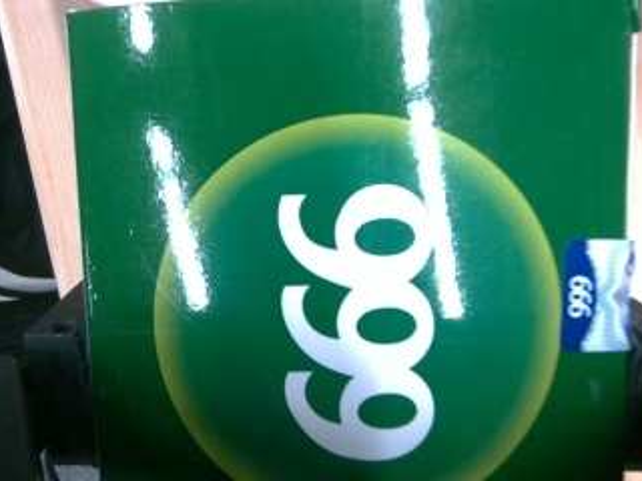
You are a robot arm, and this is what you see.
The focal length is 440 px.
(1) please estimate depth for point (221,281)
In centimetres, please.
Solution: about 6.3 centimetres
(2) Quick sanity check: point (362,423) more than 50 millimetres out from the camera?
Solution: yes
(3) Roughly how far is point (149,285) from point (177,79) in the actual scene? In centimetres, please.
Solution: about 3.0 centimetres
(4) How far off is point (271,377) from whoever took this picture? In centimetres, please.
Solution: about 6.5 centimetres
